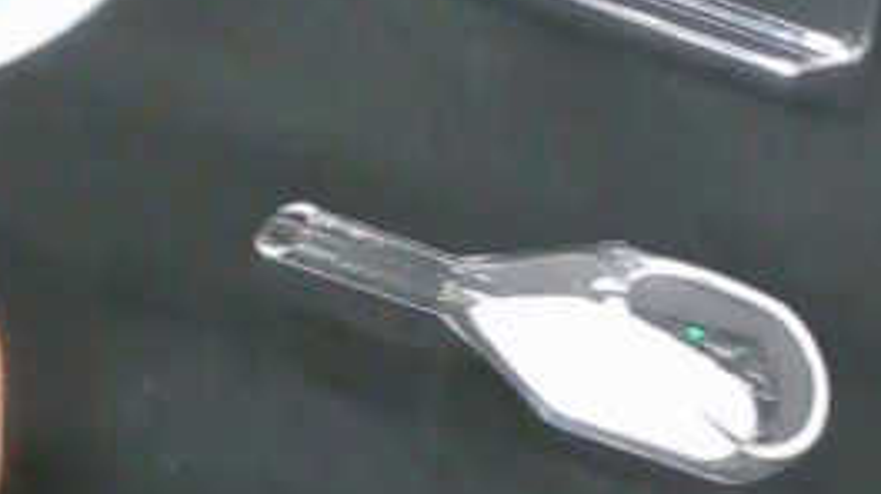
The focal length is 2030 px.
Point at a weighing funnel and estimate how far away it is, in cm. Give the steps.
Position in the image: (605, 345)
Edge pixels: (262, 227), (829, 416)
Size in pixels = sqrt((829 - 262)^2 + (416 - 227)^2) = 598 px
Actual size: about 10.9 cm
Distance from the camera = focal length * actual size / size in pixels = 2030 * 10.9 / 598 = 37.0 cm
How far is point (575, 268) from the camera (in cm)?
36.7
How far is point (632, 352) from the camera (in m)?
0.37
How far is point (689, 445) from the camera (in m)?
0.37
